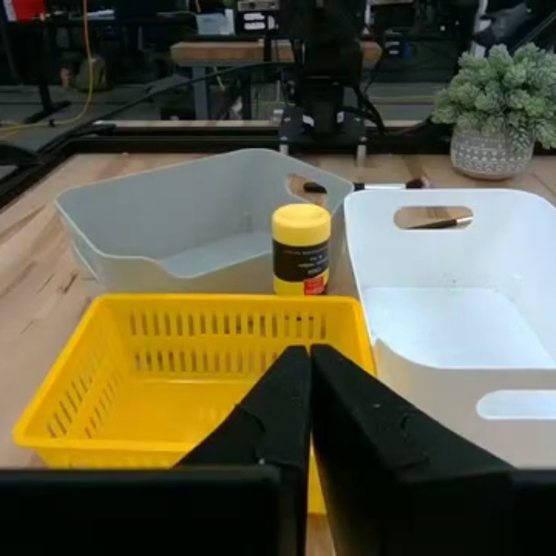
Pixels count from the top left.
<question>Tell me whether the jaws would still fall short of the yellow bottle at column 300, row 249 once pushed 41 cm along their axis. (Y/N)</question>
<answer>N</answer>
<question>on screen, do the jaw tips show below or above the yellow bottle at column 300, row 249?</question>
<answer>below</answer>
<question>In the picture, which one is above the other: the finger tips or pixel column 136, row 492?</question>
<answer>the finger tips</answer>
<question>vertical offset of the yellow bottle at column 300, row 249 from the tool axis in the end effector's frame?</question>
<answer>down by 2.3 cm</answer>
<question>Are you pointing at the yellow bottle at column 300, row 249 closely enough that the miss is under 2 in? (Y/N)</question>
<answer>Y</answer>
